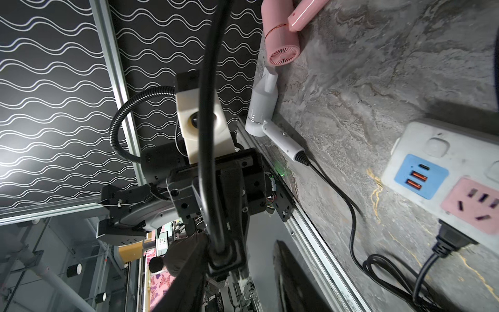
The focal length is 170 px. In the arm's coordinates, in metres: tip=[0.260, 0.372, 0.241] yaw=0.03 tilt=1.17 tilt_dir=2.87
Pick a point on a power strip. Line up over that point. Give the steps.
Power strip: at (442, 168)
Where the gripper would land: (427, 192)
Gap right in the picture ≈ 0.008 m
Gap up in the picture ≈ 0.025 m
Picture right, in the arm's axes = (cos(yaw), sin(yaw)) = (cos(0.03), sin(0.03)) = (1.000, 0.030)
Picture up, in the arm's axes = (-sin(yaw), cos(yaw)) = (-0.030, 1.000)
Move = gap right × picture right + gap up × picture up = 0.008 × (1.000, 0.030) + 0.025 × (-0.030, 1.000) = (0.007, 0.025) m
Target = tip + move = (0.260, 0.372) + (0.007, 0.025) = (0.267, 0.397) m
Distance to move = √(0.007² + 0.025²) = 0.026 m
Lined up before moving (within 0.02 m)? 0.026 ≥ 0.02, so no
